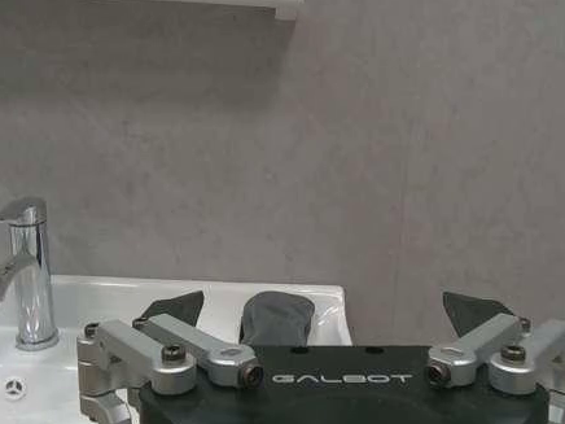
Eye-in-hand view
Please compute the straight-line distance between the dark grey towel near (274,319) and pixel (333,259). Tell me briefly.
Straight line: 5.5 inches.

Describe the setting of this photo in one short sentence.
It is a washroom sink area with a plain grey wall.

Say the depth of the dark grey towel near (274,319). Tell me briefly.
Approximately 25.0 inches.

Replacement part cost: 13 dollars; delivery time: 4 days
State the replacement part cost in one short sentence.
The replacement part costs 13 dollars.

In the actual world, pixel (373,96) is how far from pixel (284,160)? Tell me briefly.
Approximately 5.9 inches.

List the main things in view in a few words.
Faucet, white sink, dark grey cloth, robot gripper

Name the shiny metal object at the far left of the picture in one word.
Faucet

